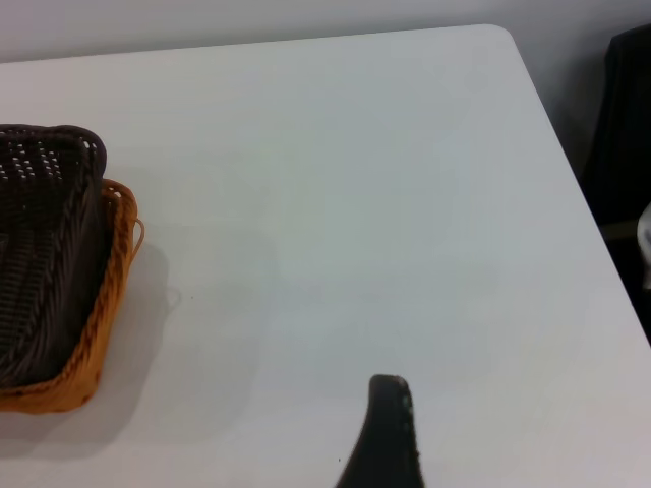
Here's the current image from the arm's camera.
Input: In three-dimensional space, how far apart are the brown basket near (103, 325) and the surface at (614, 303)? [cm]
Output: Around 41.4 centimeters
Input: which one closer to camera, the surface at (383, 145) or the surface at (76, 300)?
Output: The surface at (76, 300)
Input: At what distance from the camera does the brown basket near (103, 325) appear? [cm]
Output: Around 43.6 centimeters
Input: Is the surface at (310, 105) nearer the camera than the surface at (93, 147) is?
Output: Nope
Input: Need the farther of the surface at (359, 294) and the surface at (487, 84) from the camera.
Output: The surface at (487, 84)
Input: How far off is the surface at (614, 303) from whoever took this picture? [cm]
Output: Around 53.2 centimeters
